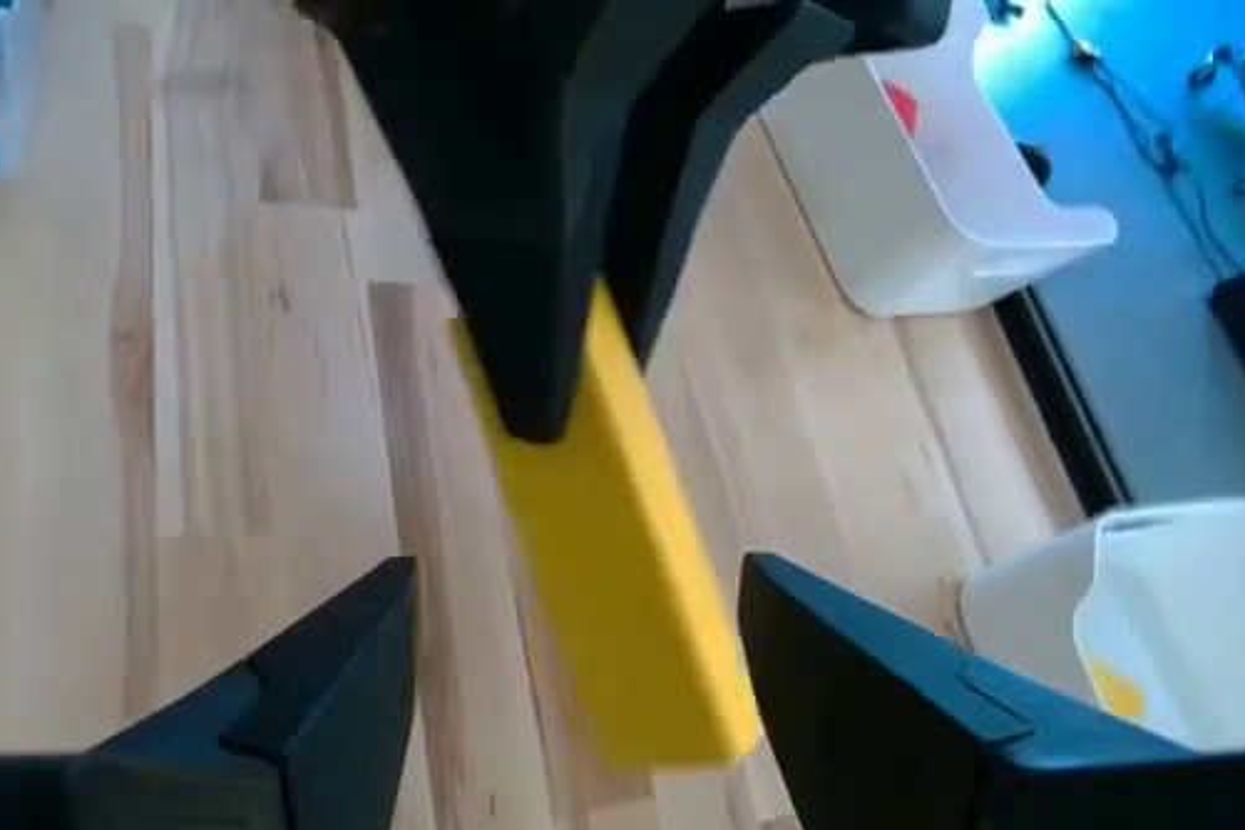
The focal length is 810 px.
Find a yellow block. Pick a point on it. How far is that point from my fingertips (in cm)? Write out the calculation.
Where the fingertips would meet: at (591, 586), depth ≈ 10.9 cm
Yellow block: at (610, 538), depth ≈ 13.9 cm
Ahead = object depth − fingertip depth = 13.9 − 10.9 = 3.0 cm
Right of the fingertips ≈ 0.6 cm
Down from the fingertips ≈ -0.3 cm
Total distance = √(ahead² + right² + down²) = √(3.0² + 0.6² + (-0.3)²) = 3.1 cm
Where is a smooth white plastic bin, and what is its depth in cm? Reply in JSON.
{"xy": [1134, 612], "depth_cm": 44.4}
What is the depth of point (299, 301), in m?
0.348
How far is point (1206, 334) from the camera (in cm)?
229.3
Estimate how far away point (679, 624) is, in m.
0.134
